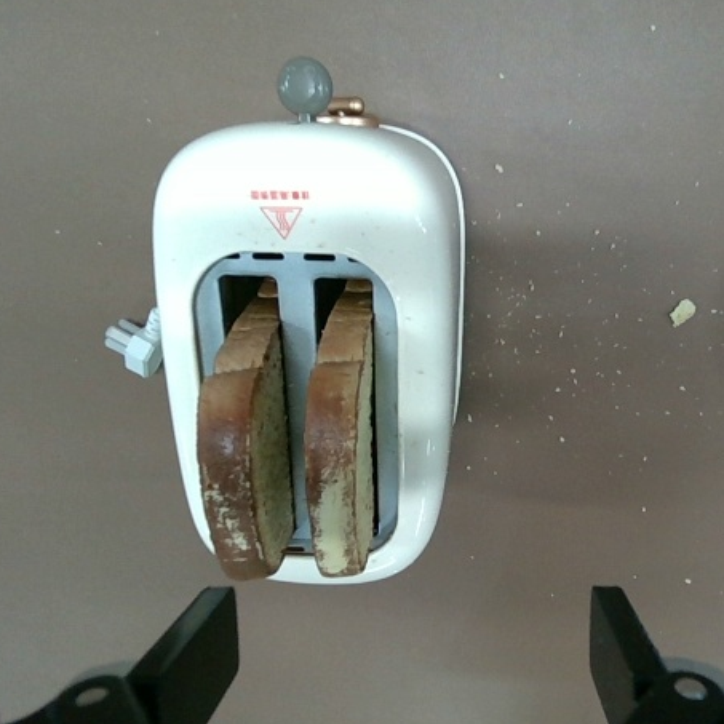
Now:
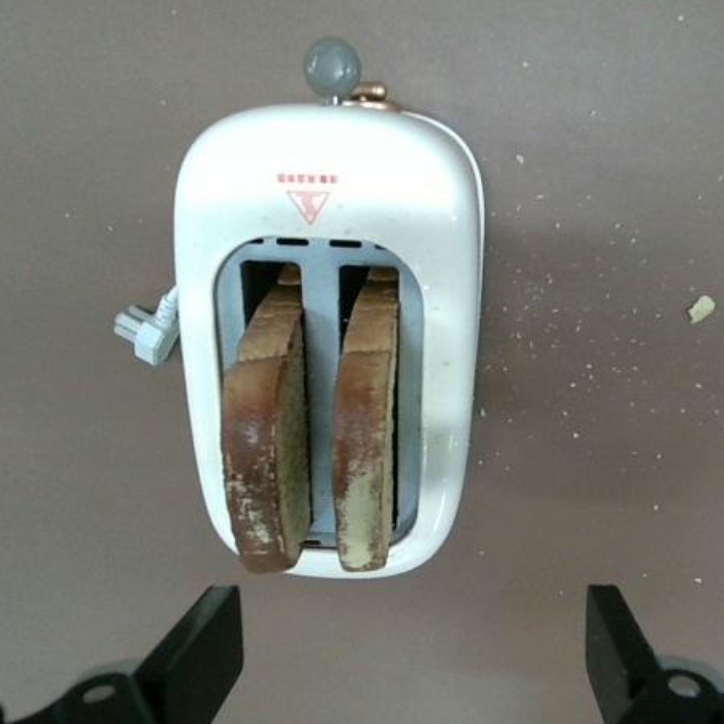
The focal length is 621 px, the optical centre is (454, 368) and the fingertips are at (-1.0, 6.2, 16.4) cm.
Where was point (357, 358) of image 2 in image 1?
[328, 369]
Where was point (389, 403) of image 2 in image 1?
[362, 412]
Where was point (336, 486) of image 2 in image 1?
[310, 494]
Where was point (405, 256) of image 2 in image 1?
[377, 268]
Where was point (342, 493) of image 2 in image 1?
[316, 500]
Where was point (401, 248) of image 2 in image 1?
[374, 261]
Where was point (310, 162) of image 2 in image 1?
[283, 179]
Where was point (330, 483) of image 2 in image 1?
[304, 491]
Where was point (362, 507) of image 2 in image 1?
[335, 514]
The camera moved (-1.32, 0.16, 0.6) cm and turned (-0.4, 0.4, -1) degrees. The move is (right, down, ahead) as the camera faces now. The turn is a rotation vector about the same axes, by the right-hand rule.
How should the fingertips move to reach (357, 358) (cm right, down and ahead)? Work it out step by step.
Same point in image 1: (328, 369)
Lens distortion: small
Without the rotation = (328, 369) rotated by (0.4, -0.4, 1) degrees = (324, 362)
Parallax in x = 324 - 357 = -33 px
Pixels from centre = 324 - 454 = -130 px
Depth = (focal length * move right - pixels from centre * move ahead) / parallax = (621 * (-1.32) - (-130) * 0.6) / (-33) = (-819.72 - (-78)) / (-33) = -741.72 / (-33) = 22.5 cm
Right of the camera = (x - centre x) * depth / focal length = (357 - 454) * 22.5 / 621 = -3.5 cm
Down from the camera = (y - centre y) * depth / focal length = (358 - 368) * 22.5 / 621 = -0.4 cm
From the fingertips = (right, down, depth) - fingertips = (-3.5, -0.4, 22.5) - (-1.0, 6.2, 16.4) = (-2.5, -6.6, 6.1) cm
Between the fingers? no
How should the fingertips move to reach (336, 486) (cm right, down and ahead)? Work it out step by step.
Same point in image 1: (310, 494)
Lens distortion: small
Without the rotation = (310, 494) rotated by (0.4, -0.4, 1) degrees = (303, 487)
Parallax in x = 303 - 336 = -33 px
Pixels from centre = 303 - 454 = -151 px
Depth = (focal length * move right - pixels from centre * move ahead) / parallax = (621 * (-1.32) - (-151) * 0.6) / (-33) = (-819.72 - (-90.6)) / (-33) = -729.12 / (-33) = 22.1 cm
Right of the camera = (x - centre x) * depth / focal length = (336 - 454) * 22.1 / 621 = -4.2 cm
Down from the camera = (y - centre y) * depth / focal length = (486 - 368) * 22.1 / 621 = 4.2 cm
From the fingertips = (right, down, depth) - fingertips = (-4.2, 4.2, 22.1) - (-1.0, 6.2, 16.4) = (-3.2, -2.0, 5.7) cm
Between the fingers? no
